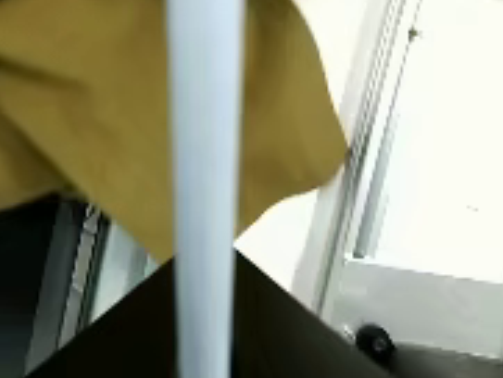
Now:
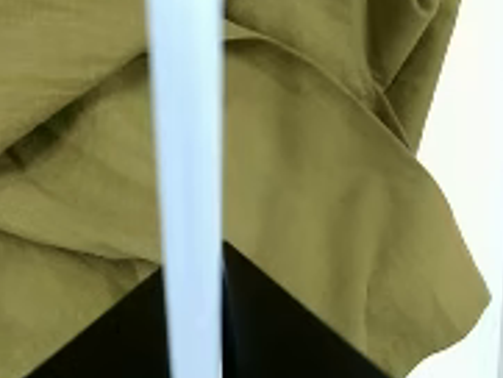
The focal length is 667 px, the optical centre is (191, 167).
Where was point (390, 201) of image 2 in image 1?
[251, 18]
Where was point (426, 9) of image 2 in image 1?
out of view
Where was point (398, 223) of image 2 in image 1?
[256, 42]
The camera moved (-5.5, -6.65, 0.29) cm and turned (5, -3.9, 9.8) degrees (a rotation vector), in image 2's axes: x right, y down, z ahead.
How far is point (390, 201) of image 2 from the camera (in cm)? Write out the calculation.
In image 1: (251, 18)
Lens distortion: small
Without the rotation = (251, 18) rotated by (-5, 3.9, -9.8) degrees = (274, 65)
Parallax in y = 65 - 201 = -136 px
Pixels from centre = 65 - 167 = -102 px
Depth = (focal length * move down - pixels from centre * move ahead) / parallax = (667 * (-6.65) - (-102) * 0.29) / (-136) = (-4435.55 - (-29.58)) / (-136) = -4405.97 / (-136) = 32.4 cm
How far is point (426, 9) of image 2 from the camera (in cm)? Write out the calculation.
In image 1: out of view, so can't triangulate
Depth by eye: about 32.4 cm
